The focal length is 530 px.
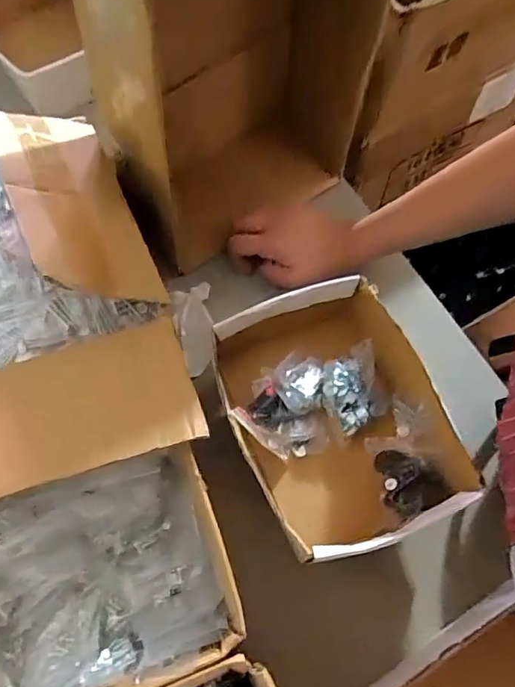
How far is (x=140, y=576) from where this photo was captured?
415mm

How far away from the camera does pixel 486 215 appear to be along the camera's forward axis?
522mm

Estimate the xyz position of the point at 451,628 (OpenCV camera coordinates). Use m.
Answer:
(0.168, 0.255, 0.451)

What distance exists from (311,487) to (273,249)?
0.265m

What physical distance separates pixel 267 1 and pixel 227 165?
0.197 metres

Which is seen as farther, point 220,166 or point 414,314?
point 220,166

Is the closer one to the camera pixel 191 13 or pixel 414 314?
pixel 191 13

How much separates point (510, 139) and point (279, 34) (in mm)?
277

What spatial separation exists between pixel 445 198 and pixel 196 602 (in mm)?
414

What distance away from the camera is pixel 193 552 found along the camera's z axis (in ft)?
1.360

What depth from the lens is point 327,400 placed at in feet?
1.638

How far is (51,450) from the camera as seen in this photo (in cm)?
37.3

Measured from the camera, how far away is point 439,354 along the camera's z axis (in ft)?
2.100

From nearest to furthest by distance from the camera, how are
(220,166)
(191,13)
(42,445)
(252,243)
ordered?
(42,445), (191,13), (252,243), (220,166)

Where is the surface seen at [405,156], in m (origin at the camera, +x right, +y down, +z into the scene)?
(0.202, -0.254, 0.828)

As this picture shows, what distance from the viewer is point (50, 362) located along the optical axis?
42.7cm

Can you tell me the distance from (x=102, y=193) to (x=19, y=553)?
1.080 feet

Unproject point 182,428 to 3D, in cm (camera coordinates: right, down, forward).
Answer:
(-6.0, 6.9, 39.1)

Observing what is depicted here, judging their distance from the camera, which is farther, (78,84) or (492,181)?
(78,84)

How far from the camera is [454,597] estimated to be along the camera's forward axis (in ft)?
1.550

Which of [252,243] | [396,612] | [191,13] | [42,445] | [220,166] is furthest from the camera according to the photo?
[220,166]

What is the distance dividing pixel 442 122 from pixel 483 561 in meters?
0.601

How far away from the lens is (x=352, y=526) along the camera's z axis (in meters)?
0.466
